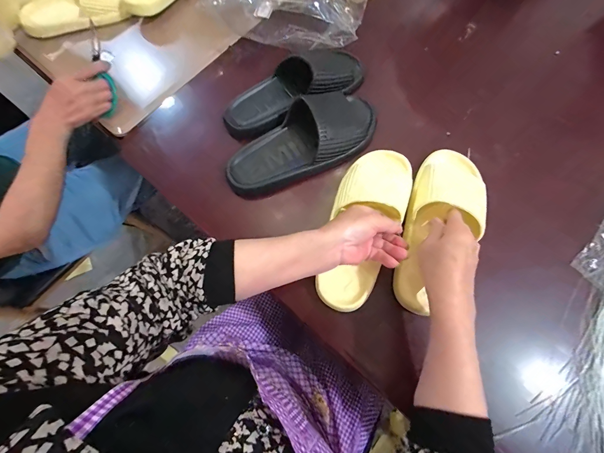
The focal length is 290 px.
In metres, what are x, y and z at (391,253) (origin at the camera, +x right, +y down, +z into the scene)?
(0.121, 0.037, 0.385)

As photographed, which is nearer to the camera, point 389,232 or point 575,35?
point 389,232

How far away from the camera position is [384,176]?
0.477m

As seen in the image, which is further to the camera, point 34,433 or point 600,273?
point 600,273

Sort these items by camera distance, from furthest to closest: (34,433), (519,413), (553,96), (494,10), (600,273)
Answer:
(494,10), (553,96), (600,273), (519,413), (34,433)

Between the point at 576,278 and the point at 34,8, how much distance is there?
3.721 feet

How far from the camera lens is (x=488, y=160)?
511 mm

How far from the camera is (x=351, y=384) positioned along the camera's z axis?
1.787 feet

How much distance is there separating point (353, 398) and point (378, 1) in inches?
32.47

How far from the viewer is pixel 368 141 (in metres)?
0.498

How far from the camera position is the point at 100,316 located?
252mm

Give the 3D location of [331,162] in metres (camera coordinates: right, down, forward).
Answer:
(0.049, -0.110, 0.486)

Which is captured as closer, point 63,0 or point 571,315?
point 571,315

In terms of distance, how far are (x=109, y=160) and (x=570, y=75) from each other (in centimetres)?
110.4

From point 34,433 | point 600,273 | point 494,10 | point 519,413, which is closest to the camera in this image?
point 34,433

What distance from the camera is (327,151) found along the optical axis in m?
0.465

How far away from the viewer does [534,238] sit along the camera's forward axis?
1.540 feet

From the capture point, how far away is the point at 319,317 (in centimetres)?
59.7

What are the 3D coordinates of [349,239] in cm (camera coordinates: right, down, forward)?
(5.9, 1.6, 35.2)

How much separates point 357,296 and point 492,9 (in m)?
0.673

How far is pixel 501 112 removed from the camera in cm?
53.1

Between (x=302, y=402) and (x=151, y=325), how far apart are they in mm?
286

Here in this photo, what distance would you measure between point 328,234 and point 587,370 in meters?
0.398
